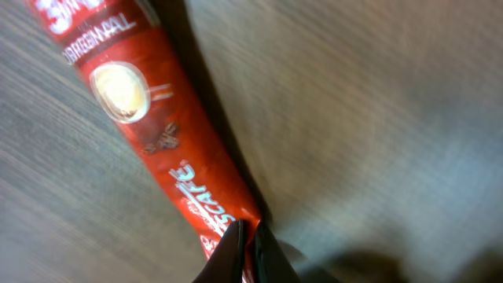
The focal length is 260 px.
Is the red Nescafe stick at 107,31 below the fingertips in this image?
no
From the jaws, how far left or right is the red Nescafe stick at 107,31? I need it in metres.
0.038 metres to the left
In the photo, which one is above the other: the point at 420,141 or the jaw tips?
the point at 420,141
